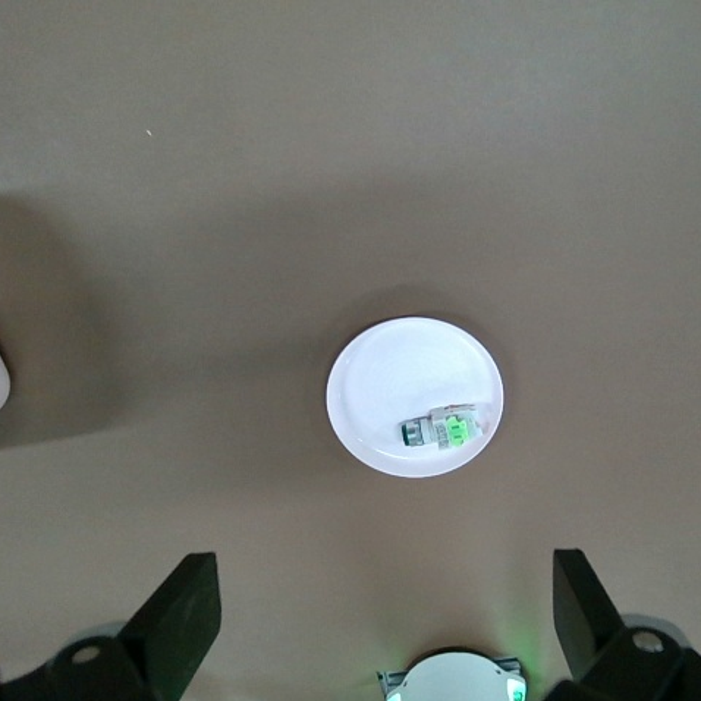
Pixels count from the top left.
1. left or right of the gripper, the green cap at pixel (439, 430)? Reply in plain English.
Right!
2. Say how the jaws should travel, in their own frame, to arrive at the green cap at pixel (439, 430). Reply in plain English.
You'd move 31 mm to the right, 70 mm down and 426 mm forward.
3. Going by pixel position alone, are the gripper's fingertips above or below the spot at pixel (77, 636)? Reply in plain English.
The gripper's fingertips appear above the spot at pixel (77, 636) in the 2D image.
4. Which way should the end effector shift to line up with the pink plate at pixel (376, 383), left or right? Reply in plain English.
The pink plate at pixel (376, 383)? left.
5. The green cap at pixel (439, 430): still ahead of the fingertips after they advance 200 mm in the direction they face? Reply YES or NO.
YES
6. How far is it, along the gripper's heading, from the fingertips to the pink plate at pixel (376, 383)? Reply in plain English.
Roughly 435 mm.
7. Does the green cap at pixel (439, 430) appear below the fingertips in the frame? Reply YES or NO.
NO.
